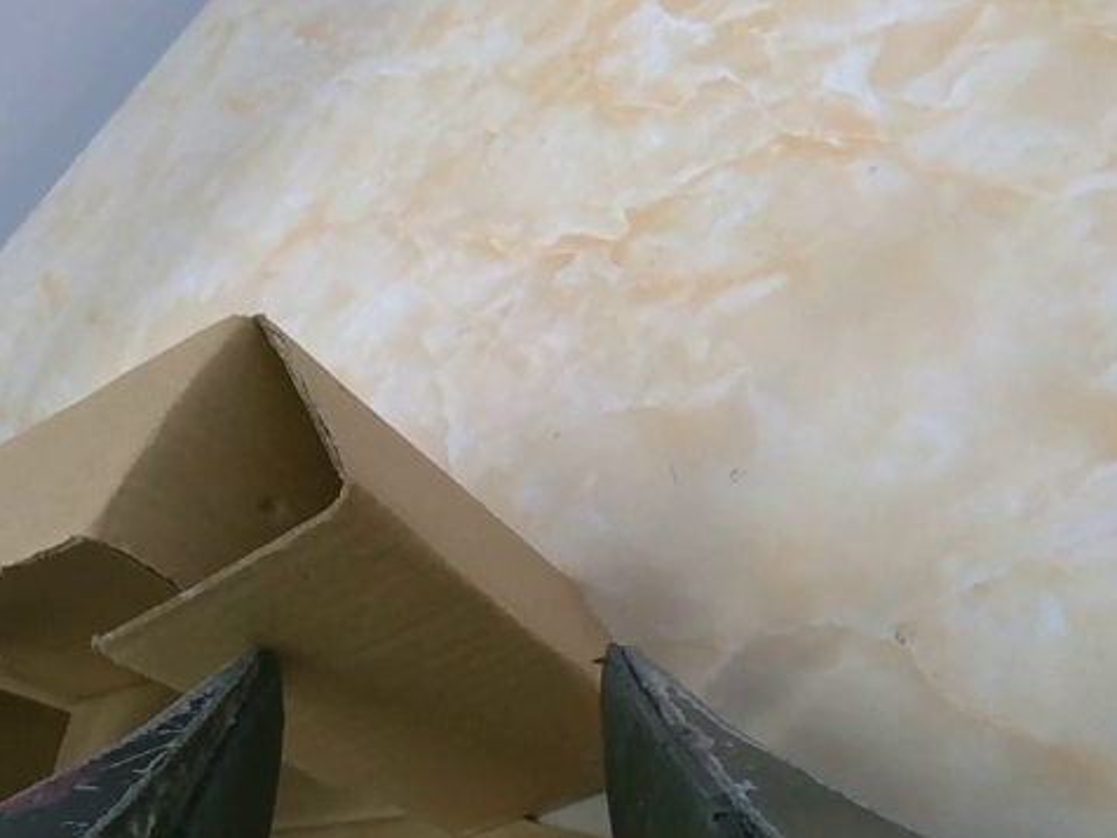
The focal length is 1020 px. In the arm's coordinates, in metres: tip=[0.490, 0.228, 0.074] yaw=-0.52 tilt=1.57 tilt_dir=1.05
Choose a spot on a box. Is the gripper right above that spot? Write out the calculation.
Box: pixel (207, 517)
Spot straight below the gripper: (441, 670)
Gap right in the image ≈ -0.018 m
Gap up in the image ≈ 0.016 m
Image right, in the arm's axes = (cos(yaw), sin(yaw)) = (cos(-0.52), sin(-0.52)) = (0.868, -0.497)
Image up, in the arm's axes = (-sin(yaw), cos(yaw)) = (0.497, 0.868)
Move = gap right × image right + gap up × image up = -0.018 × (0.868, -0.497) + 0.016 × (0.497, 0.868) = (-0.008, 0.023) m
Target = tip + move = (0.490, 0.228) + (-0.008, 0.023) = (0.482, 0.251) m
Length of the move = √((-0.008)² + 0.023²) = 0.024 m
Lined up (within 0.02 m)? 0.024 ≥ 0.02, so no
